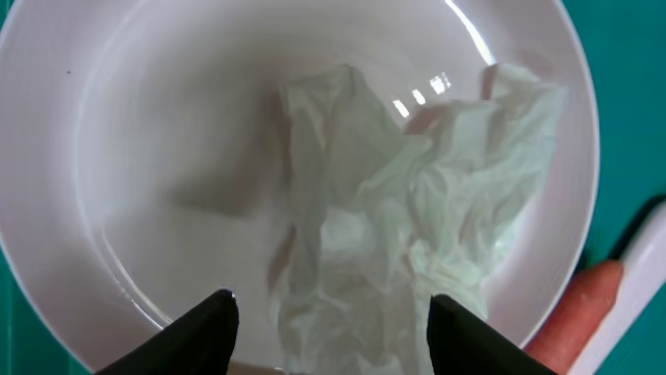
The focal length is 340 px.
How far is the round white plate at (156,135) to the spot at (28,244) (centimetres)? 5.2 cm.
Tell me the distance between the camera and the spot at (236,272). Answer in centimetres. 12.9 cm.
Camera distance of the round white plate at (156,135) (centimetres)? 11.6 cm.
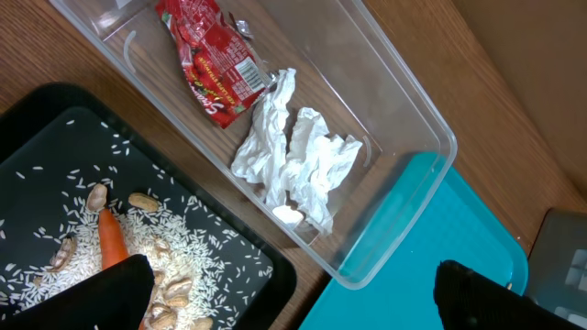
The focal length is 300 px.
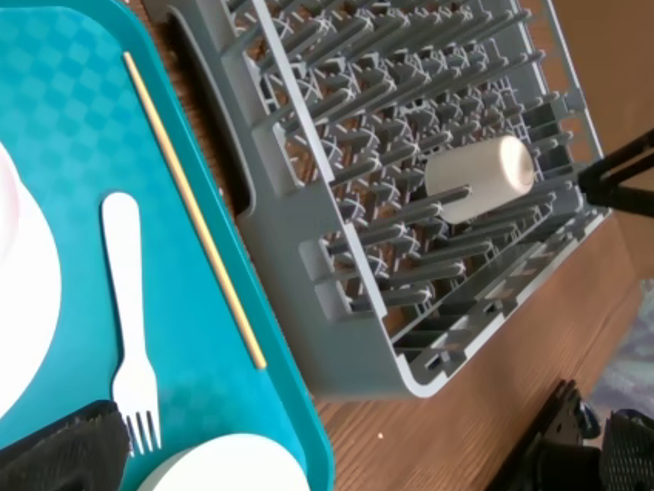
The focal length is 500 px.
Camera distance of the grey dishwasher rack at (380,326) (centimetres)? 32.8 cm.
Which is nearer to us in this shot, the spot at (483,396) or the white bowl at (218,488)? The white bowl at (218,488).
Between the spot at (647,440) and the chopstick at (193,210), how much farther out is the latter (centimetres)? 28.2 cm.
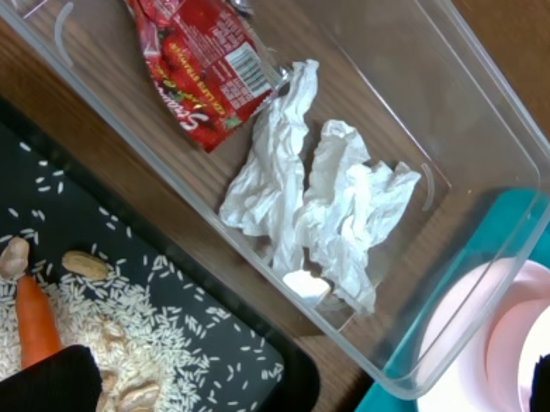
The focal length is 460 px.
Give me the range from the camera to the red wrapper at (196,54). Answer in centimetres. 28.8 cm.
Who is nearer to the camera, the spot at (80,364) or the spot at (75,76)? The spot at (80,364).
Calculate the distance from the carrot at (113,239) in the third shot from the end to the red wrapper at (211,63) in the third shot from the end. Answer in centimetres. 17.7 cm.
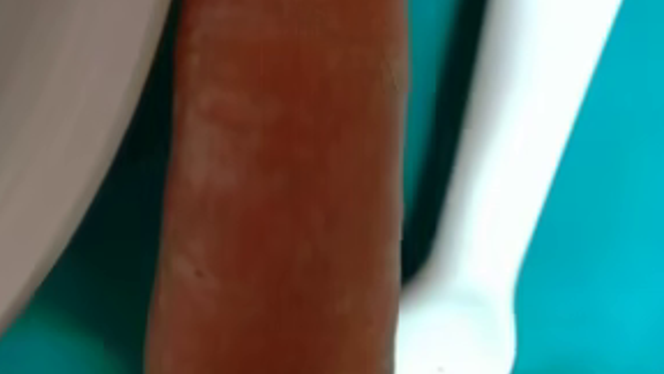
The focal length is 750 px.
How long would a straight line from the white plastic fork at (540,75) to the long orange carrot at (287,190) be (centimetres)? 4.0 cm.
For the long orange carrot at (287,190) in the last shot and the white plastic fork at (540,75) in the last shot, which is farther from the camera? The white plastic fork.
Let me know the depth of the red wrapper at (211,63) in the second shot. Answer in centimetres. 28.1 cm.
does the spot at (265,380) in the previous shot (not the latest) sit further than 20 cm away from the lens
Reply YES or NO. YES.
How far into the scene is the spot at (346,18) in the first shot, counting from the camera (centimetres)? 10.8 cm.
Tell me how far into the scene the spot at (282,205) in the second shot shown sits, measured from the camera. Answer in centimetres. 31.2 cm.
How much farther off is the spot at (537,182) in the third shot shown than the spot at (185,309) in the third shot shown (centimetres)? 30.7 cm.
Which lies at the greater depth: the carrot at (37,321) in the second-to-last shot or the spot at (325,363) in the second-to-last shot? The spot at (325,363) in the second-to-last shot.
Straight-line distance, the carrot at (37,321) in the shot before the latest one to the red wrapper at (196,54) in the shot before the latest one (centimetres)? 17.8 cm.
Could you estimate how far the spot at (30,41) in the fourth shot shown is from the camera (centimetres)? 25.1 cm.
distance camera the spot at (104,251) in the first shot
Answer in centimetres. 12.3 cm.
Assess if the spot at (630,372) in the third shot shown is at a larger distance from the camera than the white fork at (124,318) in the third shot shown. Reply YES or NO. YES.
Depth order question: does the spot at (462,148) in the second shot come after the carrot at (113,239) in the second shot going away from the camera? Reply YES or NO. YES.
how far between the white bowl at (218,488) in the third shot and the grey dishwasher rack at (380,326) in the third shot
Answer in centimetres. 13.7 cm.
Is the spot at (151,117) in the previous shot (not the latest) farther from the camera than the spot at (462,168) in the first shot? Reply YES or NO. YES.
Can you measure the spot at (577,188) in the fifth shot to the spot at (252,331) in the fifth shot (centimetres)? 5.8 cm.
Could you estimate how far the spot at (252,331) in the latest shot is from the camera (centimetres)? 7.1 cm.
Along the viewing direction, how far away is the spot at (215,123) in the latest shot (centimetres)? 7.3 cm.
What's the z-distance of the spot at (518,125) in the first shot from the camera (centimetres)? 10.5 cm.
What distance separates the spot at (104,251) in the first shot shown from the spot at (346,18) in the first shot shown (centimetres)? 11.8 cm.
